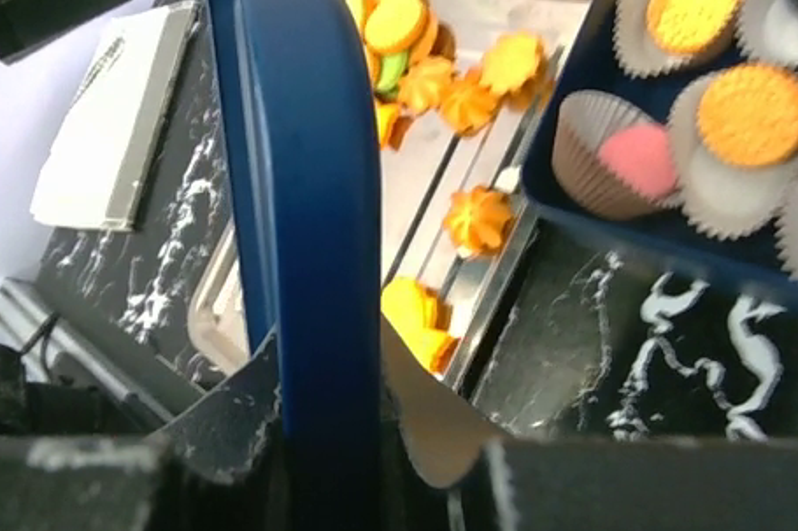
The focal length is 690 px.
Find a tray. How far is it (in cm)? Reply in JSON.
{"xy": [488, 0], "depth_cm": 47.5}
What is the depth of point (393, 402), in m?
0.090
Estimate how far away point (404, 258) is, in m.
0.451
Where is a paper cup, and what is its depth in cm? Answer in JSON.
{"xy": [641, 55], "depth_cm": 36.2}
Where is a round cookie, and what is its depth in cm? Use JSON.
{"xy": [753, 111], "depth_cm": 31.4}
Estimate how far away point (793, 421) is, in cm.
29.1
